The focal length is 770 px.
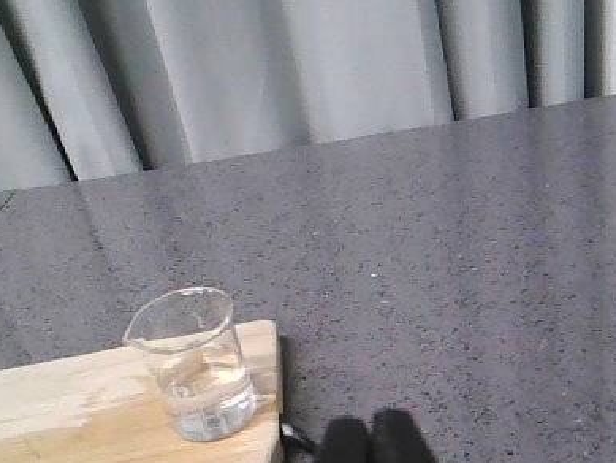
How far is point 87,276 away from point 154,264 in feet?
0.16

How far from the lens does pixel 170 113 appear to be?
2.434 feet

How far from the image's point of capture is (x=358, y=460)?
3.79 inches

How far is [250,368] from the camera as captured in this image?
423 mm

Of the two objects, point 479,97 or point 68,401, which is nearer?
point 68,401

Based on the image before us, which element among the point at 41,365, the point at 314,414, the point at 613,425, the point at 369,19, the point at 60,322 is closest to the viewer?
the point at 613,425

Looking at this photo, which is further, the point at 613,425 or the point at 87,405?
the point at 87,405

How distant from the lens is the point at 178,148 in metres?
0.76

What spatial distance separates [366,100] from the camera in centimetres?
72.1

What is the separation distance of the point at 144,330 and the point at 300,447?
0.09 metres

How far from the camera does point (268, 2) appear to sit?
69.0cm

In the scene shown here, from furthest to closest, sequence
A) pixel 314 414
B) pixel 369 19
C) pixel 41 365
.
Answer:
1. pixel 369 19
2. pixel 41 365
3. pixel 314 414

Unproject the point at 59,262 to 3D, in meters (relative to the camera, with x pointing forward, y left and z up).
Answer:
(0.620, 0.191, -0.024)

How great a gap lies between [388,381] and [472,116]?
380 millimetres

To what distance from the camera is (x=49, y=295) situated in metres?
0.58

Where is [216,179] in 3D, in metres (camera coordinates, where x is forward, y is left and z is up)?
(0.702, 0.081, 0.046)

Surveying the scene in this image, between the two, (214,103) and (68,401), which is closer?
(68,401)

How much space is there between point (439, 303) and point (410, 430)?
0.37 m

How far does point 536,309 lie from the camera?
0.45 metres

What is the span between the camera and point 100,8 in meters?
0.71

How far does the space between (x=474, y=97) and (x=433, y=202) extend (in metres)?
0.17

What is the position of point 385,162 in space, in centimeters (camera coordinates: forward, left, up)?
(67.0, -6.7, 6.0)

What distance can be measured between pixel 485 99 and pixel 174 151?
11.76 inches
